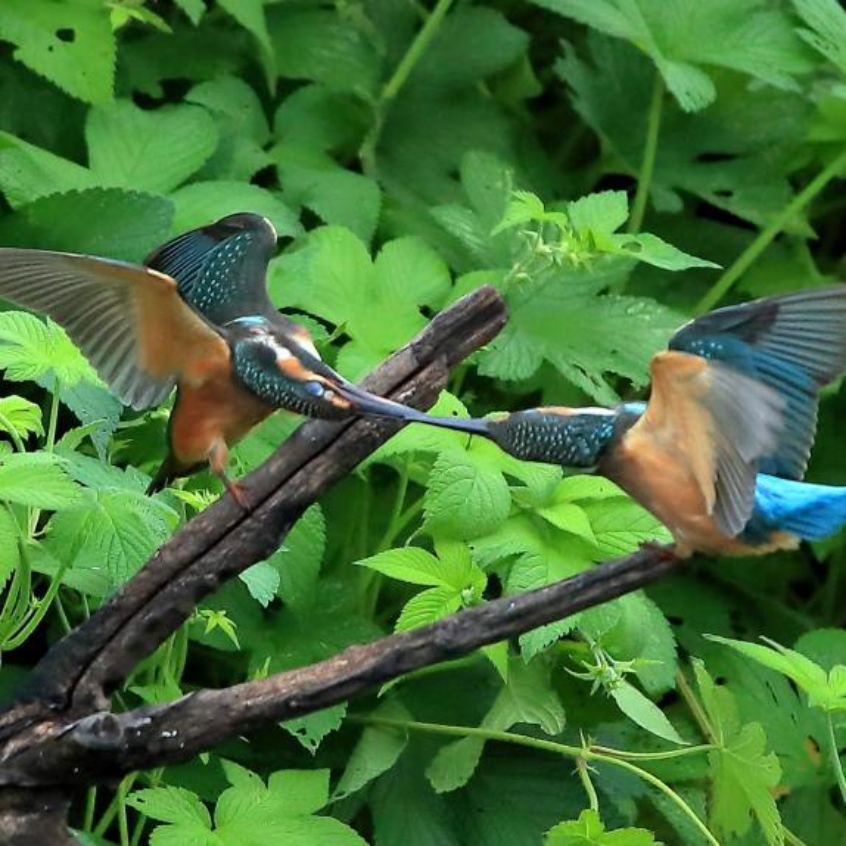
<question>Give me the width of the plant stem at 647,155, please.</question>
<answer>0.4cm</answer>
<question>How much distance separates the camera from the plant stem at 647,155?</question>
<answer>82.5cm</answer>
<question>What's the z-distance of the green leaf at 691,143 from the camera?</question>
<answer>88.2cm</answer>
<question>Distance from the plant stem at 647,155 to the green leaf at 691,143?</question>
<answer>6.2cm</answer>
